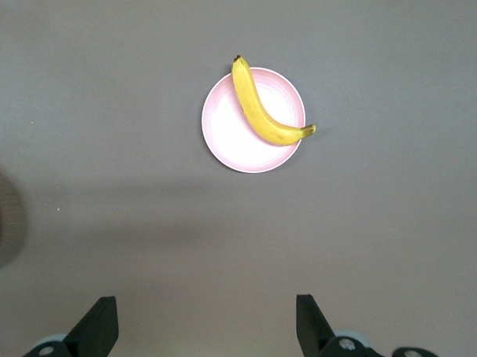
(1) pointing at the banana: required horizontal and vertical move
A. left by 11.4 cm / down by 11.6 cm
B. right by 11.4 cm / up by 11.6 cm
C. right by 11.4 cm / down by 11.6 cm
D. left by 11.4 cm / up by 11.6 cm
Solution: B.
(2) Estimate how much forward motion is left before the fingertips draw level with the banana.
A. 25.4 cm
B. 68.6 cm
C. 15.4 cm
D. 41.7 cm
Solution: D.
